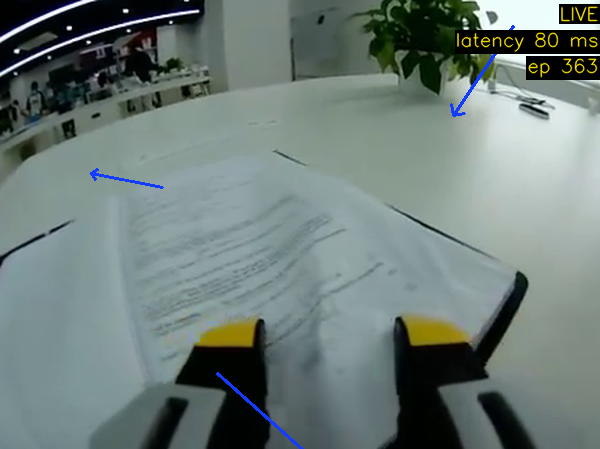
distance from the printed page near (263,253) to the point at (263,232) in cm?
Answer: approx. 2.3 centimetres
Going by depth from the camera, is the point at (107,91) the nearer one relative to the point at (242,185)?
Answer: no
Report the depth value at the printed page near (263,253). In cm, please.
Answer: approx. 17.3 centimetres
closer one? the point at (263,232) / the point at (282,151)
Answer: the point at (263,232)
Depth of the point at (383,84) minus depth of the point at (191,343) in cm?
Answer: approx. 75.8 centimetres
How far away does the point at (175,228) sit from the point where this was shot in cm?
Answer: approx. 20.2 centimetres
